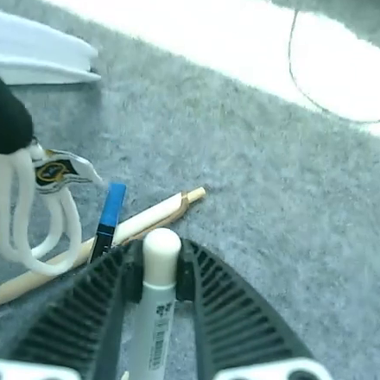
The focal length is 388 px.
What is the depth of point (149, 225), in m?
0.229
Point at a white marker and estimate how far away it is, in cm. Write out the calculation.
Location: (151, 324)
Edges: (138, 305), (174, 309)
Apparent span = √((174 - 138)² + (309 - 305)²) = 36 px
Real span ≈ 1.2 cm
Depth = focal length × real span / apparent span = 388 × 1.2 / 36 = 12.9 cm
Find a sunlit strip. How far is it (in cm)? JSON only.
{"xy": [179, 14], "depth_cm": 28.2}
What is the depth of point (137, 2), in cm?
28.6
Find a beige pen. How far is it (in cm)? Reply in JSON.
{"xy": [145, 220], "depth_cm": 22.9}
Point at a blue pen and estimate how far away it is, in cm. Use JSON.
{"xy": [111, 216], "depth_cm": 22.2}
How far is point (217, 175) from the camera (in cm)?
24.6
